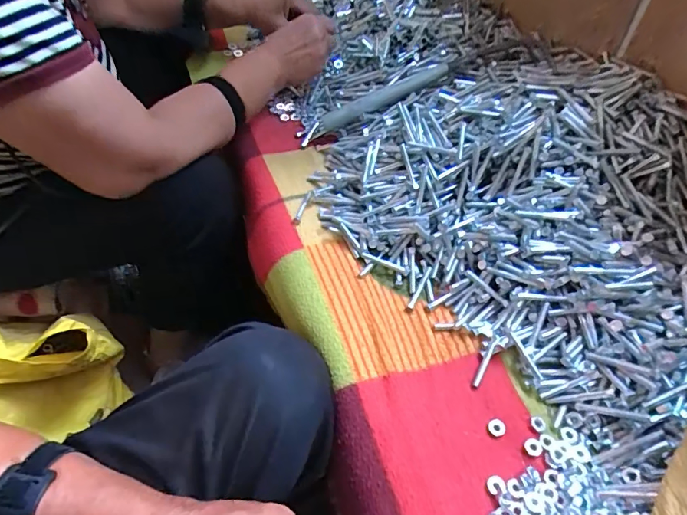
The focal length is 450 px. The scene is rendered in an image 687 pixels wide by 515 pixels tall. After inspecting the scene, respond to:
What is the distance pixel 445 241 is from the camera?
51.4 centimetres

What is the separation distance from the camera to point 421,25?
2.245 feet

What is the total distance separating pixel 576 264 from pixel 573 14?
1.199 ft

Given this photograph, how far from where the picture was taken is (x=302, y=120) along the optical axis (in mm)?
686

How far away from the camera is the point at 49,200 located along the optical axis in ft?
1.864

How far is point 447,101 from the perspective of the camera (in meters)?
0.576

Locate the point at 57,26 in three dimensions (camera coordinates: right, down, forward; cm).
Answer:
(-27.5, -22.3, 41.5)

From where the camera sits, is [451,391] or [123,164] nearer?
[451,391]

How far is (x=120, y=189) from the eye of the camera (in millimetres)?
530

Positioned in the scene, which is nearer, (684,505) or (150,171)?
(684,505)

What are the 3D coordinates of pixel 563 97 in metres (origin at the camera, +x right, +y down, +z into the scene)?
(0.254, -0.185, 0.534)

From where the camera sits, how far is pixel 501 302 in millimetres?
489

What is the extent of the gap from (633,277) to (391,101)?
362 mm

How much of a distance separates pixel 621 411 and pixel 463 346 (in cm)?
14.3

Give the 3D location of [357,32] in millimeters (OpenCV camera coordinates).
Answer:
(22, -363, 723)

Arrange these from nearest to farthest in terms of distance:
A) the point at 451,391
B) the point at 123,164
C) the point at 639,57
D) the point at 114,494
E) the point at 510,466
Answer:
the point at 114,494, the point at 510,466, the point at 451,391, the point at 123,164, the point at 639,57

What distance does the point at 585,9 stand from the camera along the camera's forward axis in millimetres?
590

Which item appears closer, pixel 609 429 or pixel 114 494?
pixel 114 494

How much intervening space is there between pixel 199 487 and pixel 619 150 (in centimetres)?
53.5

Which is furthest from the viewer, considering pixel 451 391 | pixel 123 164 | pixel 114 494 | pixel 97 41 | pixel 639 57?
pixel 97 41

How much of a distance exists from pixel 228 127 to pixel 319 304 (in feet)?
0.846

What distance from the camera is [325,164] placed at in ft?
2.055

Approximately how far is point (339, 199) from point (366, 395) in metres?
0.253
